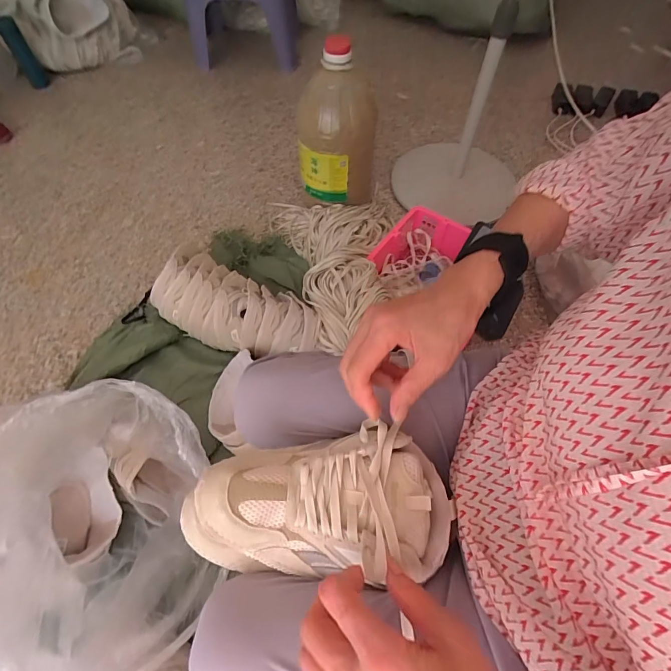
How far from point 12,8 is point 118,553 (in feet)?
4.960

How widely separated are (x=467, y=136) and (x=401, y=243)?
47.5 cm

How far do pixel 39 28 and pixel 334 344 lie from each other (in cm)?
135.0

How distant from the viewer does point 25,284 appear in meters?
0.966

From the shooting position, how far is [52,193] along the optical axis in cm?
109.5

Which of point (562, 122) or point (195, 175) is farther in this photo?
point (562, 122)

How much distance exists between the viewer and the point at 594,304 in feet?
0.902

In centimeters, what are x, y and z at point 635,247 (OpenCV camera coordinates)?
(21.2, -6.3, 27.4)

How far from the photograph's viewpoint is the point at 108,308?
3.134ft

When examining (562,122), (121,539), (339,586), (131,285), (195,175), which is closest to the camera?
(339,586)

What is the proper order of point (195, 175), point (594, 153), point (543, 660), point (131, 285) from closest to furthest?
point (543, 660) → point (594, 153) → point (131, 285) → point (195, 175)

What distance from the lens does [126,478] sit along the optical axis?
62.7 centimetres

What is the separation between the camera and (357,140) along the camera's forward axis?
1.030 metres

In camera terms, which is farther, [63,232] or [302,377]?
[63,232]

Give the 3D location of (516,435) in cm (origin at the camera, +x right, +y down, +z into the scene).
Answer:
(15.4, 8.5, 32.9)

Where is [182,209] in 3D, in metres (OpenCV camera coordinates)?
(-0.448, -0.368, 1.128)

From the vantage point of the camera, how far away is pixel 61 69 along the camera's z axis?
1286mm

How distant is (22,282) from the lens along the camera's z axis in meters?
0.967

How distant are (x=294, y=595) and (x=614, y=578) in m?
0.234

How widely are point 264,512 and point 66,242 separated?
3.473 ft

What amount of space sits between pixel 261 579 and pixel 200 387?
23.49 inches

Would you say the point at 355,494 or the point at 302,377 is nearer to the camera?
the point at 355,494

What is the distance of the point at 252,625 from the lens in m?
0.308
